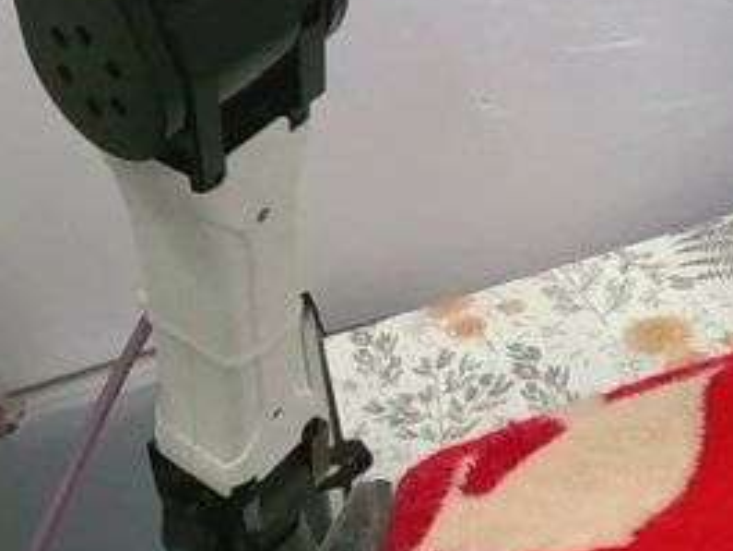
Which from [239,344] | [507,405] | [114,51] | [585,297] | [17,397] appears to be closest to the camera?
[114,51]

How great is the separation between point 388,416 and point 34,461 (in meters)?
0.27

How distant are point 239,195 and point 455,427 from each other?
351 millimetres

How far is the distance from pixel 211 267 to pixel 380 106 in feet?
1.34

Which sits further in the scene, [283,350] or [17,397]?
[17,397]

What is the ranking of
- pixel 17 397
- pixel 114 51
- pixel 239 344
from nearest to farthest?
pixel 114 51 → pixel 239 344 → pixel 17 397

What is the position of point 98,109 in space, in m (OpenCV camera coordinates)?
(-0.087, -0.054, 0.365)

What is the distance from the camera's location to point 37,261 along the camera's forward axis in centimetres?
84.0

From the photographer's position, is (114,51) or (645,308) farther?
(645,308)

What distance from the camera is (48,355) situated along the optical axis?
34.66 inches

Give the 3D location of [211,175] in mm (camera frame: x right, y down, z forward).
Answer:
(-52, -33, 378)

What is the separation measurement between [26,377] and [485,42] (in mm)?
448

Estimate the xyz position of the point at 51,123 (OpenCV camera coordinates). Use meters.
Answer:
(-0.222, -0.106, 0.788)

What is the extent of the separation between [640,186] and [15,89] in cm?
46.9

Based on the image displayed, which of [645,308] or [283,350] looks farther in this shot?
[645,308]

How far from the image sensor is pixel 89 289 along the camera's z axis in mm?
856

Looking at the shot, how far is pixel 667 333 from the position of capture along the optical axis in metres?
0.73

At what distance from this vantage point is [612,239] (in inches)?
34.43

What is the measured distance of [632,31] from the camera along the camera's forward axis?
0.80m

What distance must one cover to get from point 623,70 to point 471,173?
0.443ft

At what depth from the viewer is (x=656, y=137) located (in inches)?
33.02

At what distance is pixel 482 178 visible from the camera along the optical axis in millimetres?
839

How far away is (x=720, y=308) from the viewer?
2.433ft
